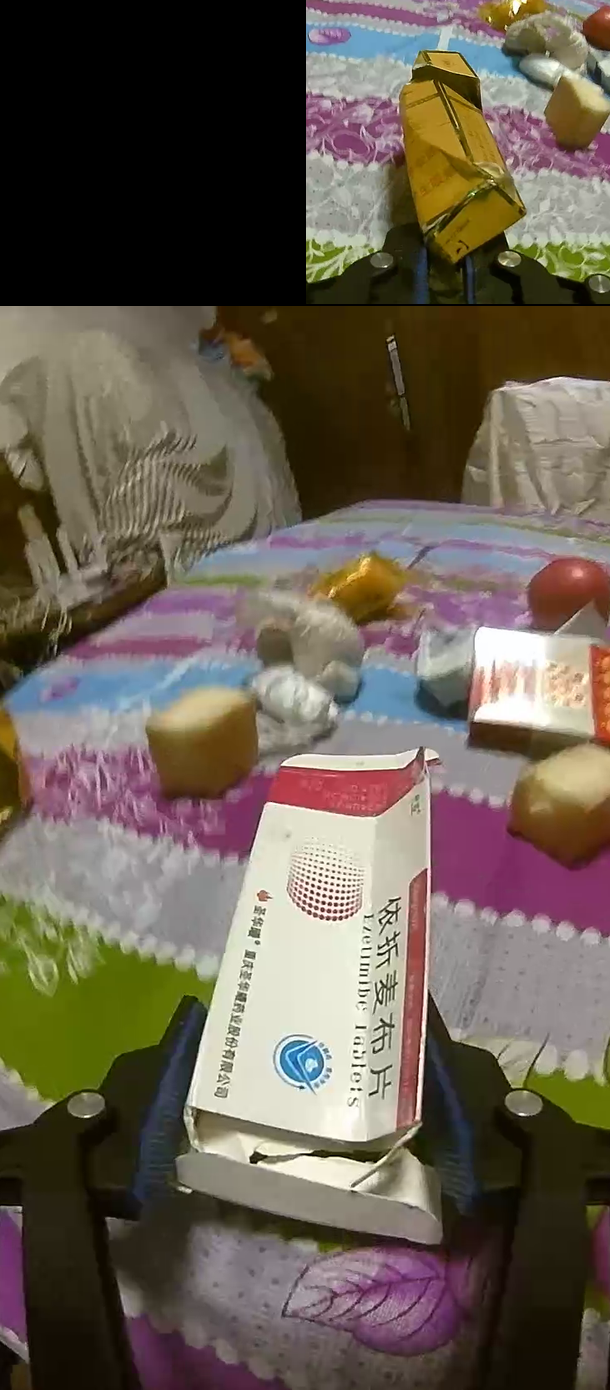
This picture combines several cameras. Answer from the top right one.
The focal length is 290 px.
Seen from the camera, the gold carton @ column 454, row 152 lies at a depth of 9 cm.
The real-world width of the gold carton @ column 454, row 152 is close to 3 cm.
